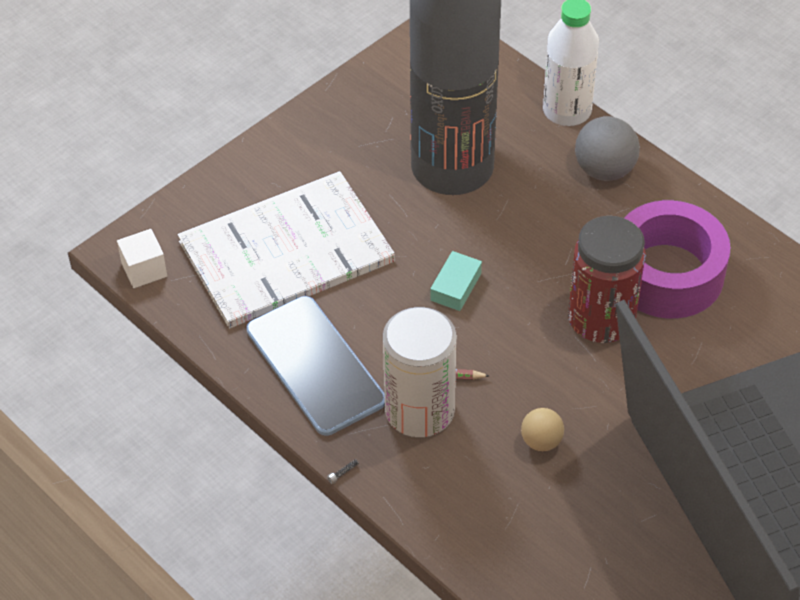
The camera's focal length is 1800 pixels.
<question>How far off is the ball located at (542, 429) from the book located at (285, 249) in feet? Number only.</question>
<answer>1</answer>
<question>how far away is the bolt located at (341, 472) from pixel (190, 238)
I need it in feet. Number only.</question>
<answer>1</answer>
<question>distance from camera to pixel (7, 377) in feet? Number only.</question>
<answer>9</answer>
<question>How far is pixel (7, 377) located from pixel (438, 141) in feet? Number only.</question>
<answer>3</answer>
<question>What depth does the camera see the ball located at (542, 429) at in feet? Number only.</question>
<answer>5</answer>
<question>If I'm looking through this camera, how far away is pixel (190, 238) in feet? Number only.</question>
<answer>6</answer>
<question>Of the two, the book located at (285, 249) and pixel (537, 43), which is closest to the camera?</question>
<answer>book located at (285, 249)</answer>
